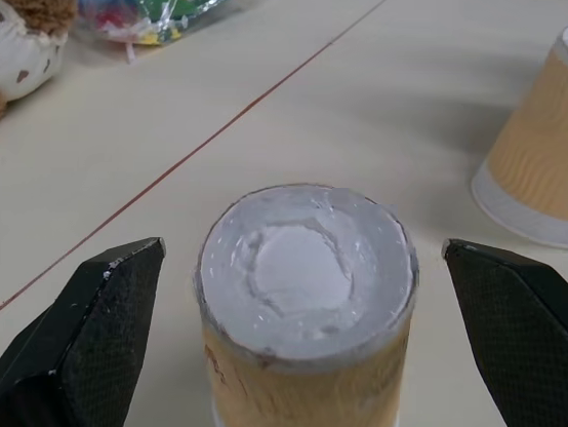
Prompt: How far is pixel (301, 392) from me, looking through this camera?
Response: That's 3.3 in.

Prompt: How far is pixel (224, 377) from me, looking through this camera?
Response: That's 3.7 in.

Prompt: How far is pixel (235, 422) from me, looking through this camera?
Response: That's 4.2 in.

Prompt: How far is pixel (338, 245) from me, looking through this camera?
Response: That's 3.8 in.

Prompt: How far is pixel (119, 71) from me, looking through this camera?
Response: That's 12.8 in.

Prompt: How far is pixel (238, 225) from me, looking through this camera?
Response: That's 3.9 in.

